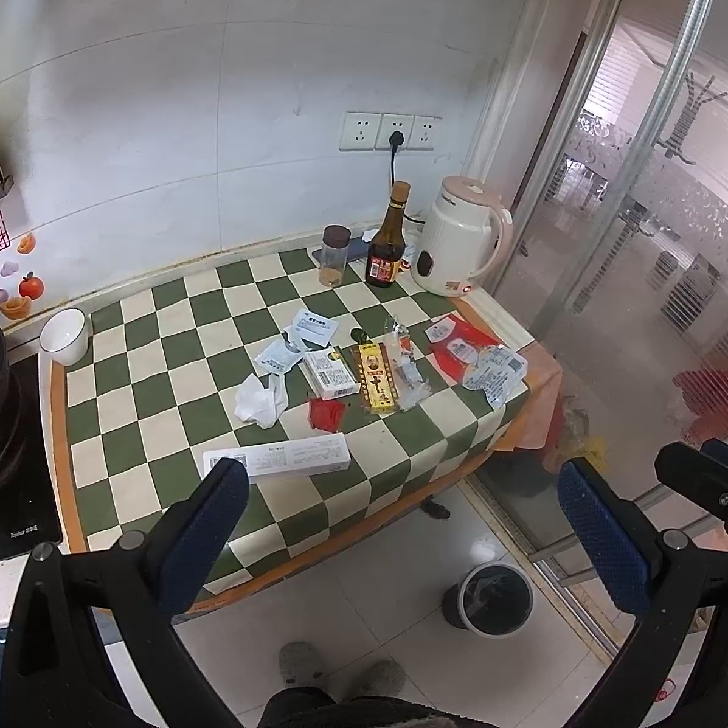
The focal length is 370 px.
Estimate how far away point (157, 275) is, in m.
0.648
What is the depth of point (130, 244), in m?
0.568
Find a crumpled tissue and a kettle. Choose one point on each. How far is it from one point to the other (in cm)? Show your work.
Crumpled tissue: pixel (261, 401), depth ≈ 52.7 cm
Kettle: pixel (460, 244), depth ≈ 74.8 cm
Offset across the image ≈ 44.4 cm
Depth offset = 74.8 - 52.7 = 22.1 cm
Total distance = √(offset across the image² + depth offset²) = √(44.4² + 22.1²) = 49.6 cm
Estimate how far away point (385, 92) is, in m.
0.659
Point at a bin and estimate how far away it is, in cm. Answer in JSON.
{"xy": [494, 598], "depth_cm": 99.0}
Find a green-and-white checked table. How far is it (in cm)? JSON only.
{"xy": [157, 399], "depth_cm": 51.8}
